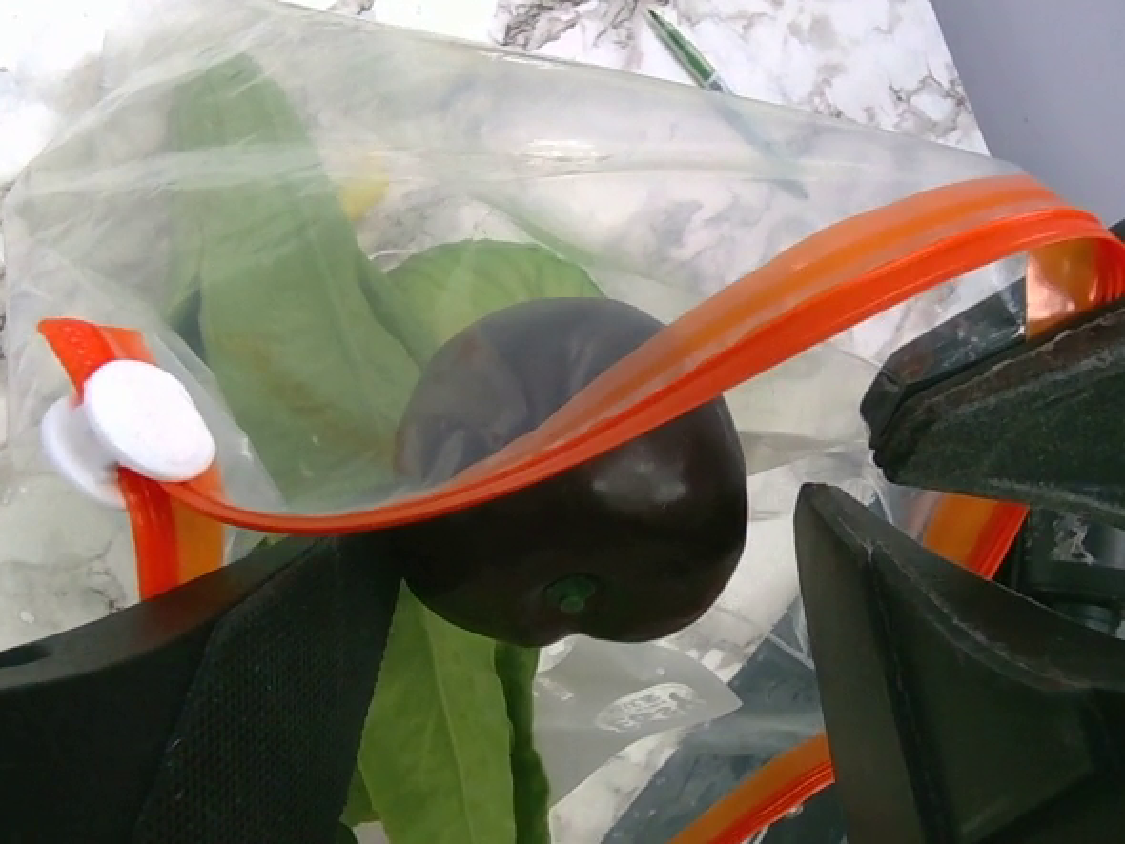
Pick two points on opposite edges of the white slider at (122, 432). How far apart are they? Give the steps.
Actual span ≈ 1.4 cm
Endpoints: (93, 375), (144, 475)
Span in the image = sqrt((144 - 93)^2 + (475 - 375)^2) = 112 px
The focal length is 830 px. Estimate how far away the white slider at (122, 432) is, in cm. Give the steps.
Distance from the camera = focal length * actual span / span in the image = 830 * 1.4 / 112 = 10.4 cm
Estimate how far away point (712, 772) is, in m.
0.40
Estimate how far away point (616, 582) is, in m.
0.12
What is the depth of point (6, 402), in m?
0.25
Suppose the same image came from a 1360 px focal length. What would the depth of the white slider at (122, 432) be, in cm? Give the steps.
Distance from the camera = focal length * actual span / span in the image = 1360 * 1.4 / 112 = 17.0 cm
